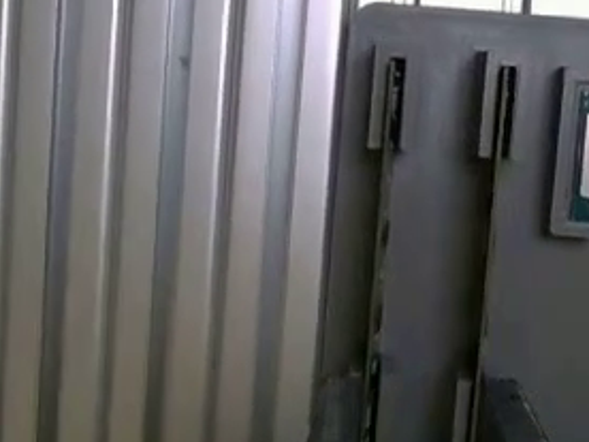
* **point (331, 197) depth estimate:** 0.305 meters
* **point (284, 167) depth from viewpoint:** 0.306 meters
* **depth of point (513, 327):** 0.298 meters
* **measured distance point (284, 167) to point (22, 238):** 0.100 meters
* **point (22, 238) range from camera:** 0.315 meters
